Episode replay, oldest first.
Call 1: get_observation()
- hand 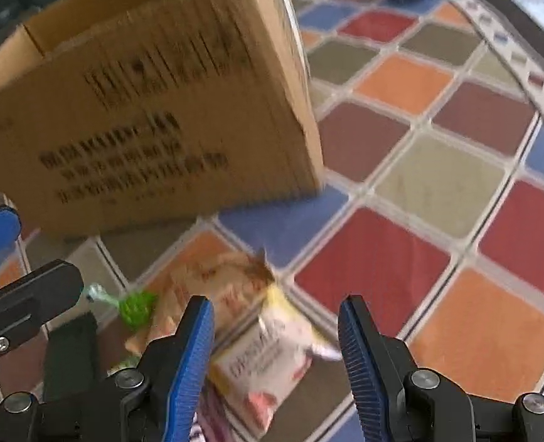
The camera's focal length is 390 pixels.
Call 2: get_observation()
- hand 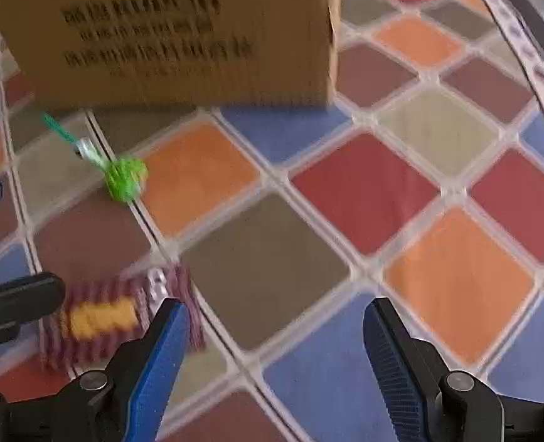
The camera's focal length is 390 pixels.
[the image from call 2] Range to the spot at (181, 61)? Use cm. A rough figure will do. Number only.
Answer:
22
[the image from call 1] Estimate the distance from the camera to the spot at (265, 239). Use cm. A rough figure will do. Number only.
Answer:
24
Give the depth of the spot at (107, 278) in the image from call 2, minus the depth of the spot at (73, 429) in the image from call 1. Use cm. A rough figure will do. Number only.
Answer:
13
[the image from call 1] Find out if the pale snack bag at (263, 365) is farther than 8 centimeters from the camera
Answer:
Yes.
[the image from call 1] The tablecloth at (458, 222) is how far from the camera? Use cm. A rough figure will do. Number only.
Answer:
21
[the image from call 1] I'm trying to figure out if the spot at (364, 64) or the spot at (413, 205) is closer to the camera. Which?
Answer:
spot at (413, 205)
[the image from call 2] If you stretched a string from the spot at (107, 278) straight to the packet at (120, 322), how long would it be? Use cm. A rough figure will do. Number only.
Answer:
3
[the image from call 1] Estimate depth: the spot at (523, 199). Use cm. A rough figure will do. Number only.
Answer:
20
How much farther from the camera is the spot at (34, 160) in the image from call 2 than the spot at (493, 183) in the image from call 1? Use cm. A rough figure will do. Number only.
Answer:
4
